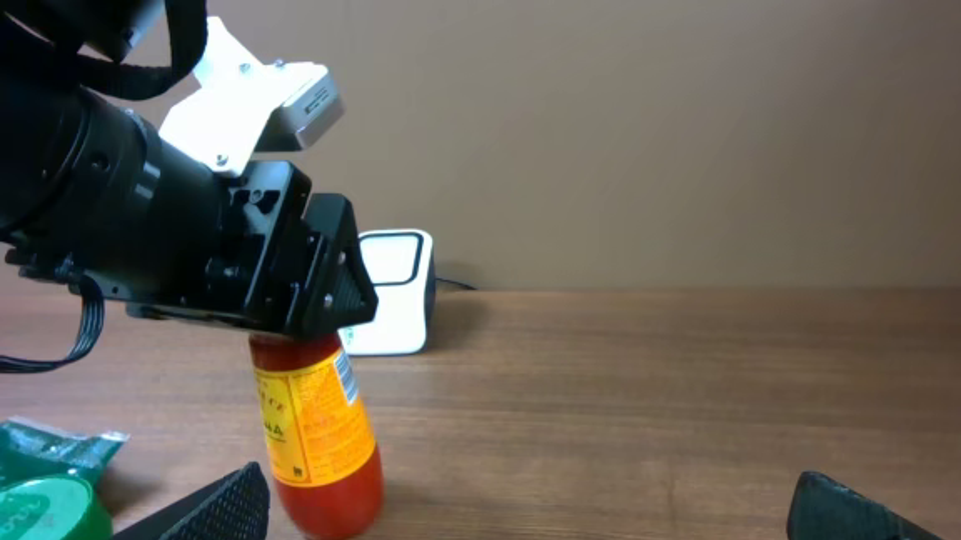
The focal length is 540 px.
Operator: What's the lateral misalignment of the green-capped container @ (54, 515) relative to the jaws, in centimeters? Round it. Reply in plain English.
Robot: Something like 21cm to the left.
Operator: Depth reading at the green-capped container, in centimeters? Round it. Reply in plain English.
Robot: Approximately 24cm.
Operator: Measure how far the green-capped container sits above or below the gripper's centerline in the wrist view. [centimeters] Round it. Reply in plain English.
Robot: Approximately 12cm down.
